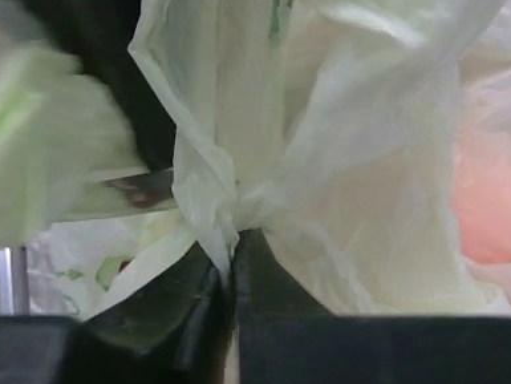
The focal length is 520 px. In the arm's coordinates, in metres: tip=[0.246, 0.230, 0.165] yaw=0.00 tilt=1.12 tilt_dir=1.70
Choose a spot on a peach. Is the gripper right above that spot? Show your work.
Peach: at (509, 186)
Where the gripper would land: (234, 228)
Gap right in the image ≈ 0.092 m
Gap up in the image ≈ 0.025 m
Image right, in the arm's axes = (cos(yaw), sin(yaw)) = (cos(0.00), sin(0.00)) = (1.000, 0.000)
Image up, in the arm's axes = (-sin(yaw), cos(yaw)) = (0.000, 1.000)
Move = gap right × image right + gap up × image up = 0.092 × (1.000, 0.000) + 0.025 × (0.000, 1.000) = (0.092, 0.025) m
Target = tip + move = (0.246, 0.230) + (0.092, 0.025) = (0.338, 0.255) m
Length of the move = √(0.092² + 0.025²) = 0.095 m
Lined up (within 0.02 m)? 0.095 ≥ 0.02, so no
